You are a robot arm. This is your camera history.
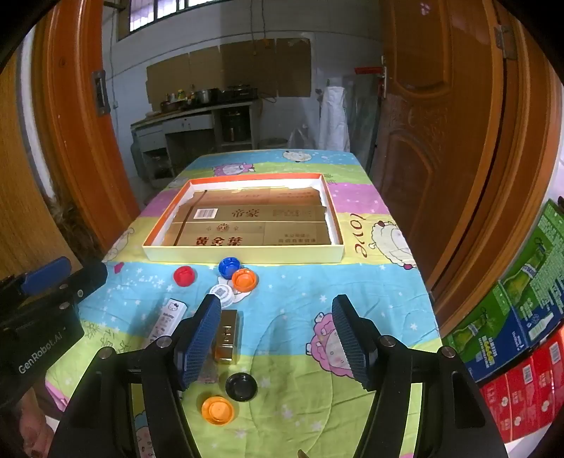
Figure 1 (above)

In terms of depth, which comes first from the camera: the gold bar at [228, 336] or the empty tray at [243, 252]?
The gold bar.
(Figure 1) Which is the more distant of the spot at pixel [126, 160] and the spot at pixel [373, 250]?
The spot at pixel [126, 160].
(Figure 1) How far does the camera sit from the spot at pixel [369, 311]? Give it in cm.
23.4 centimetres.
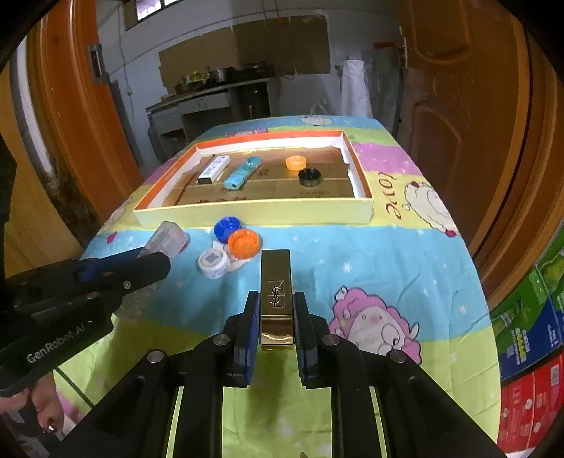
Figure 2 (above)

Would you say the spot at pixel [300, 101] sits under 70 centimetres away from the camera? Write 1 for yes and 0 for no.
0
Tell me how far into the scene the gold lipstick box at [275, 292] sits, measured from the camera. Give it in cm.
11.8 centimetres.
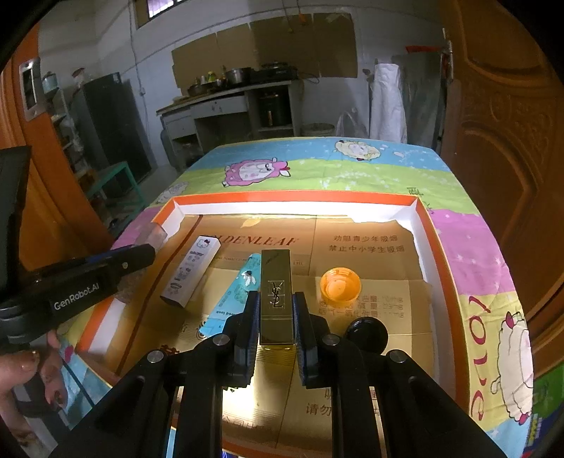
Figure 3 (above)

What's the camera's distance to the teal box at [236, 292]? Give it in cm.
16.2 centimetres.
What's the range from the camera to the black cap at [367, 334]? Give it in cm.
12.5 centimetres.
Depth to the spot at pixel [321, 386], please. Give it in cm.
6.7 centimetres.
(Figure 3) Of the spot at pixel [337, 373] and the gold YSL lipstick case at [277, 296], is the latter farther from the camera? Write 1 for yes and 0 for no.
1
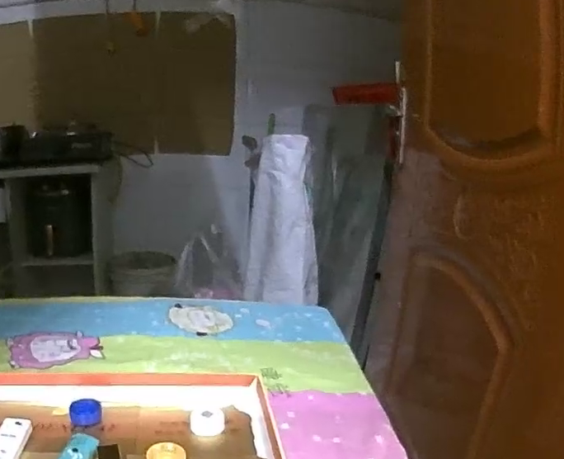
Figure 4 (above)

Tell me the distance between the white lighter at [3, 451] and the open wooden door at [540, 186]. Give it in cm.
70.0 centimetres.
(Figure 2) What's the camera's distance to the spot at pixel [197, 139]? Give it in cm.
55.5 centimetres.
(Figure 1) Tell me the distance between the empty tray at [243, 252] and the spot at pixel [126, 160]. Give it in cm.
301.9 centimetres.
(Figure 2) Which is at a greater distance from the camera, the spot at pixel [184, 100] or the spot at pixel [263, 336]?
The spot at pixel [184, 100].
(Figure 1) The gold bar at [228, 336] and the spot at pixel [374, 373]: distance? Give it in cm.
17.3 centimetres.
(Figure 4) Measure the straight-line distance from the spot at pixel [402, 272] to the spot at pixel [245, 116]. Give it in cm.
133.2 centimetres.
